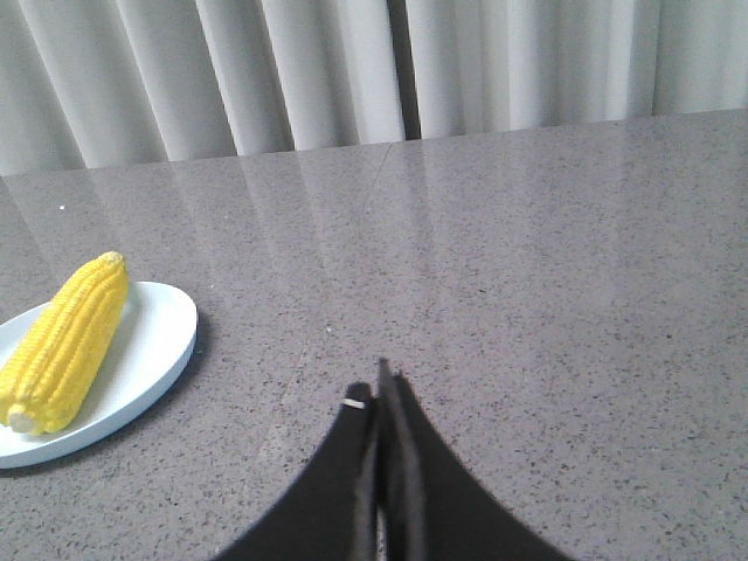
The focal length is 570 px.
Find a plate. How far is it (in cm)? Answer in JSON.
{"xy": [152, 345], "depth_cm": 43.4}
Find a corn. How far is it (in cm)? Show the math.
Location: (48, 376)
Opposite edges: (33, 325), (102, 359)
Size in the image = sqrt((102 - 33)^2 + (359 - 325)^2) = 77 px
True size: about 5.3 cm
Distance = focal length * true size / size in the image = 570 * 5.3 / 77 = 39.2 cm
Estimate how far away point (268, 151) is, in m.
0.83
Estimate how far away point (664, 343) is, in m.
0.35
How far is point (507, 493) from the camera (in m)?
0.28
